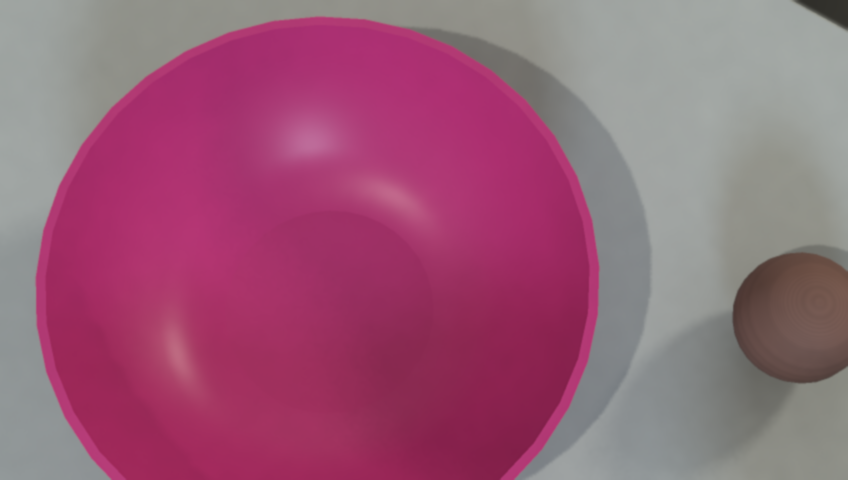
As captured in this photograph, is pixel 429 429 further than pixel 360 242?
No

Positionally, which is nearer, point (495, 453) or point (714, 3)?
point (495, 453)

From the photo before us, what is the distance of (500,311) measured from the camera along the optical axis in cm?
41.5

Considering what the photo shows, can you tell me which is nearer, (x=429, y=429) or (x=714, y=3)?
(x=429, y=429)

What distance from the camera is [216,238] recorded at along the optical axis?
0.432 metres

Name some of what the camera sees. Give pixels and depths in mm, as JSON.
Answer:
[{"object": "bowl", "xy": [317, 266], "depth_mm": 431}]

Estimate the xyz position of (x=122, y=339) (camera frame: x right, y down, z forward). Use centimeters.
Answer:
(-9.8, 3.2, 40.3)

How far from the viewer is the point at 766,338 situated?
39.4 cm

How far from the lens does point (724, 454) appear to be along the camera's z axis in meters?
0.417

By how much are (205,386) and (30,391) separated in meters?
0.061

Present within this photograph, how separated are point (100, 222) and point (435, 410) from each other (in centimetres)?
12.5

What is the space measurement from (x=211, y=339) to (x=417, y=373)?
0.232 feet

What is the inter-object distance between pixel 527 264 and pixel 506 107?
0.171 ft

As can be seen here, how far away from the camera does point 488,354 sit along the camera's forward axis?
41.3 centimetres

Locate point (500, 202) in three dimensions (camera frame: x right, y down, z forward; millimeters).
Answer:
(26, -13, 417)

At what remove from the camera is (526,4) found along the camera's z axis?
46.4 cm

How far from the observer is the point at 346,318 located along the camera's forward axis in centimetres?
42.6

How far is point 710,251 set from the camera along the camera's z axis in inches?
17.20
